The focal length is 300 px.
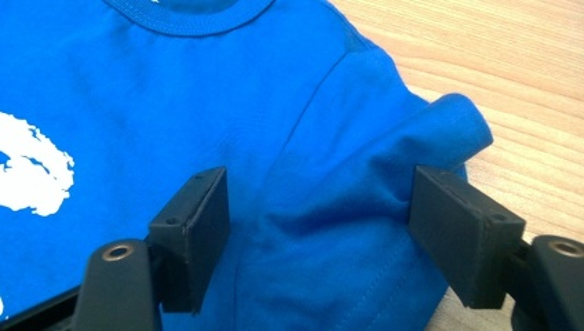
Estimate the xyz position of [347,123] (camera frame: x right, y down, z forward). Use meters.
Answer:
(0.020, -0.015, 0.106)

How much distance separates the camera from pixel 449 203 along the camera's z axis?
7.4 centimetres

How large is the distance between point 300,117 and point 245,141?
0.072 ft

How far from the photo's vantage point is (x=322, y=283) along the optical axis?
0.08 metres

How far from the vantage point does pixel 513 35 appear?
0.531ft

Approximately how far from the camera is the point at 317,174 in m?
0.10

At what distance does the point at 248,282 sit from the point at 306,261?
0.02 meters

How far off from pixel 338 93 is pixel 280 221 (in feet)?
0.18

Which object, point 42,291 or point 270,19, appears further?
point 270,19

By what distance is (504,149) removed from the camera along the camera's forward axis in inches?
4.89

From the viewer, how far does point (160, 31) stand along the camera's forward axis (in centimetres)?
14.2

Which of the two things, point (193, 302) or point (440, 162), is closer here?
point (193, 302)

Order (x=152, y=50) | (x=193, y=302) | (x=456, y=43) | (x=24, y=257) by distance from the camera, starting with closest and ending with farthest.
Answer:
(x=193, y=302) → (x=24, y=257) → (x=152, y=50) → (x=456, y=43)

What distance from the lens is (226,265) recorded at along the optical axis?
88mm

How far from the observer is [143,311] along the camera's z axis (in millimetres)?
47

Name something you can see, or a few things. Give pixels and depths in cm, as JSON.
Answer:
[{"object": "ribbed collar", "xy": [185, 17], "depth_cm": 14.6}, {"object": "rumpled sleeve", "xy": [412, 159], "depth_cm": 9.2}]

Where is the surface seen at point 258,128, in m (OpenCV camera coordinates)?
(-0.012, -0.013, 0.110)

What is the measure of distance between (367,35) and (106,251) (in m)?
0.16
